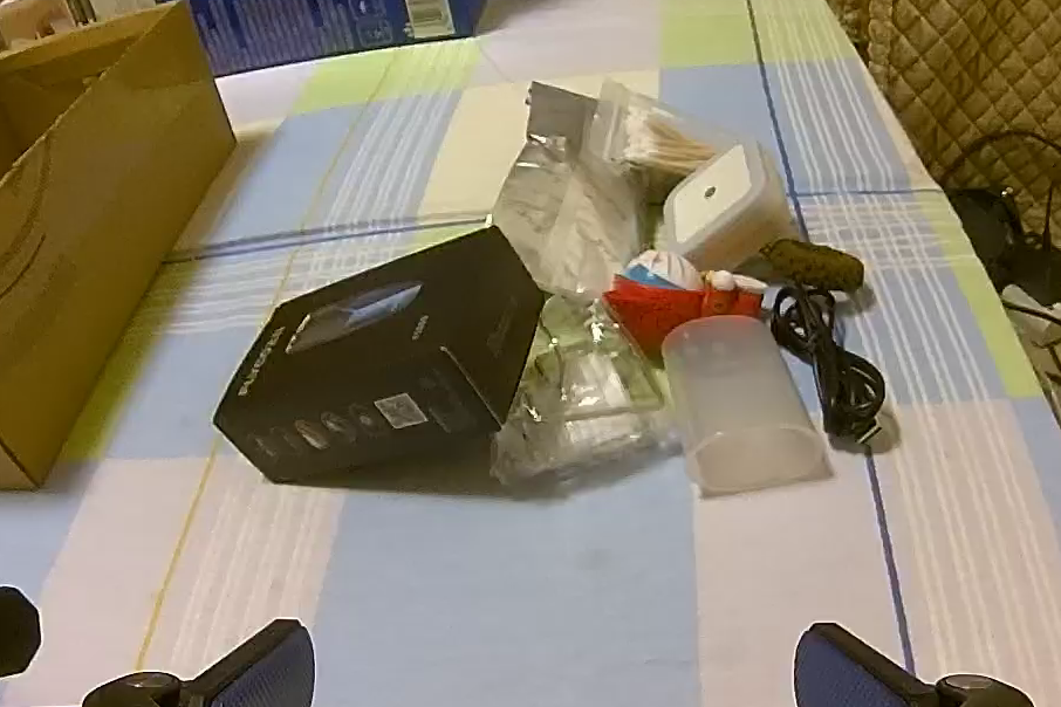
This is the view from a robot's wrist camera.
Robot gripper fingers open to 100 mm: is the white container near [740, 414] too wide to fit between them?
No.
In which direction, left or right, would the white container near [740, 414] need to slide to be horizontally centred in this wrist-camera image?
Left.
